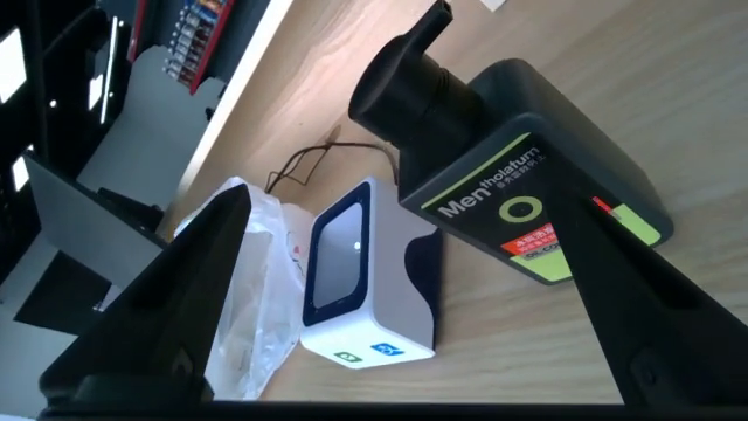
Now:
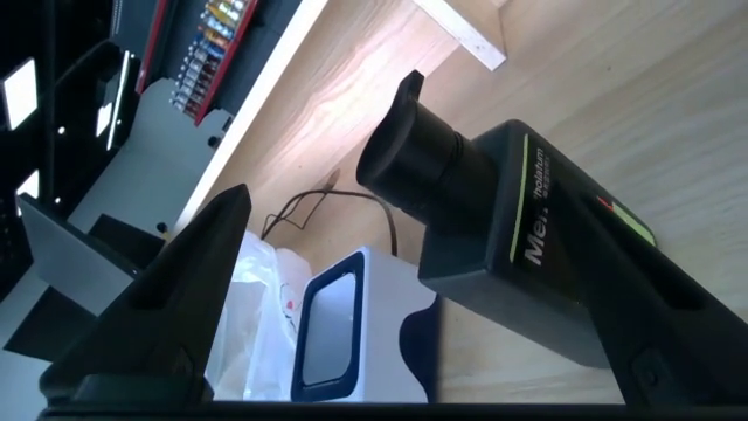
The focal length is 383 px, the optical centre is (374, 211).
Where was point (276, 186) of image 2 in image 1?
[277, 145]
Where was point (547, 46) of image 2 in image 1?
out of view
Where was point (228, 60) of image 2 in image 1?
[222, 23]
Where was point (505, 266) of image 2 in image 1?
moved
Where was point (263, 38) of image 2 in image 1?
[255, 2]
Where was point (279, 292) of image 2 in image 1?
[286, 239]
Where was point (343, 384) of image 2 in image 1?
[352, 300]
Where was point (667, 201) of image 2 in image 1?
[658, 114]
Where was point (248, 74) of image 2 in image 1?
[242, 39]
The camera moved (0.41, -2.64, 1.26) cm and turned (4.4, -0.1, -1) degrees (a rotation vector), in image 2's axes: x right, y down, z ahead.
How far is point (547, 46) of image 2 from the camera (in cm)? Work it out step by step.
Match in image 1: out of view, so can't triangulate
Depth ~ 31.0 cm
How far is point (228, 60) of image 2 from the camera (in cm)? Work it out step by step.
Match in image 1: (222, 23)
Lens distortion: small
Corrected for the turn = (222, 23) rotated by (-4.4, 0.1, 1) degrees = (231, 56)
Parallax in y = 56 - 60 = -4 px, too small to triangulate
Depth ~ 217.6 cm
